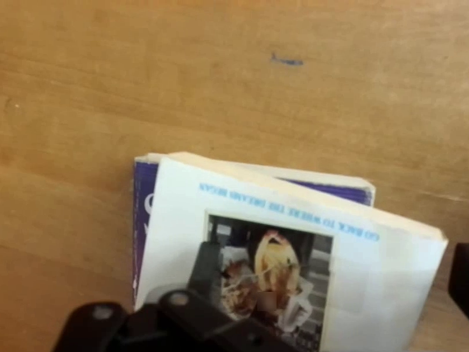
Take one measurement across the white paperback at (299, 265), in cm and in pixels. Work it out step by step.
True span ≈ 10.5 cm
Edges: (150, 226), (425, 299)
Span in pixels = sqrt((425 - 150)^2 + (299 - 226)^2) = 285 px
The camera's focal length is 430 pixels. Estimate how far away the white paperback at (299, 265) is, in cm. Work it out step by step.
Depth = focal length * true span / span in pixels = 430 * 10.5 / 285 = 15.8 cm
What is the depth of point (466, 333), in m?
0.190
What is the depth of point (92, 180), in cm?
23.2
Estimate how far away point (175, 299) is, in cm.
11.4
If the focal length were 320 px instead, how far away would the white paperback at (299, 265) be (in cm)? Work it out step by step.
Depth = focal length * true span / span in pixels = 320 * 10.5 / 285 = 11.8 cm
